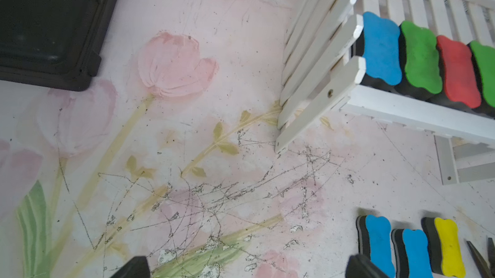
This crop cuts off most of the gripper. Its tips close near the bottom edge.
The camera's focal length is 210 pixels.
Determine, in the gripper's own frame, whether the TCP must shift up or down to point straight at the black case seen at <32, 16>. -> Up
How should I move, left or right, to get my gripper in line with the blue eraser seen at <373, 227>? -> Right
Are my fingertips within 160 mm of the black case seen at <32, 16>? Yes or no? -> No
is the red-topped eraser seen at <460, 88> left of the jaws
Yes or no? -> No
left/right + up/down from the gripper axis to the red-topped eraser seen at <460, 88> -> 18.6 cm right, then 5.0 cm up
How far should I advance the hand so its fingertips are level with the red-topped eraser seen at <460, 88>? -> 12.3 cm
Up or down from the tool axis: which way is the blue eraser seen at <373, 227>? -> Down
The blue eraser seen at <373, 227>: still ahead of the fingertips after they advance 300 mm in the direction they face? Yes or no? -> No
